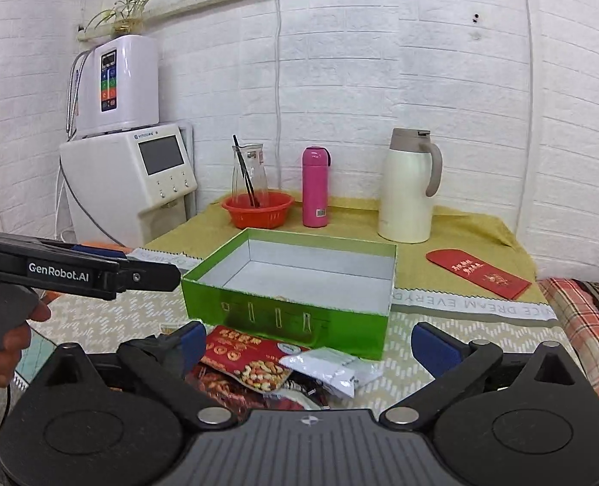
Let me know whether the white packet at <331, 368> is farther from the camera than 13 centimetres. (Y/N)
Y

How much distance separates the camera from the point at <405, 194> in cm? Use a full sentence.
The point at <405, 194> is at a depth of 68.5 centimetres.

Estimate the distance from the camera to the point at <438, 7>. Use cm. Use a full sentence.
The image puts the point at <438, 7> at a depth of 58.6 centimetres.

Any idea how far the white packet at <331, 368> is from the point at <434, 116> in cm? Use a full sentence.
The real-world distance between the white packet at <331, 368> and the point at <434, 116> is approximately 67.4 centimetres.

Along the viewing direction, how far away is the point at <161, 254> in cm? Use a full sentence.
The distance from the camera to the point at <161, 254> is 66.9 centimetres.

Looking at this photo, what's the depth of the point at <434, 116> in cm? Use a full sentence.
From the lens, the point at <434, 116> is about 70.5 centimetres away.

How far away from the viewer does the point at <340, 358> sit in cm? Use a full sentence.
The point at <340, 358> is at a depth of 32.8 centimetres.

Give me the depth of the point at <187, 313>. Use cm. Use a full sentence.
From where the picture was taken, the point at <187, 313> is about 44.8 centimetres away.

